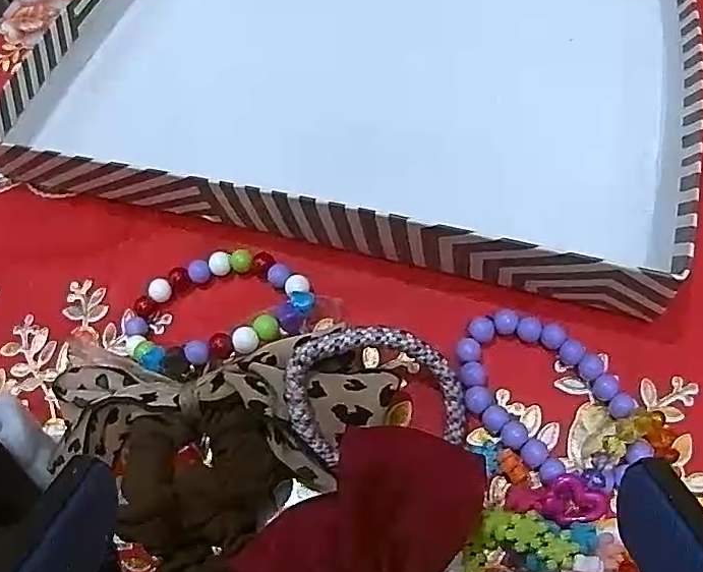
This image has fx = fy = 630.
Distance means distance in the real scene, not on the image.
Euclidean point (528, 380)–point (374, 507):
8 cm
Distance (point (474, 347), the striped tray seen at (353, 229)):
6 cm
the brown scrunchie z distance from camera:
20 cm
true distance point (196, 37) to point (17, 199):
13 cm
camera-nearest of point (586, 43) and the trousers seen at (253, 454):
no trousers in this image
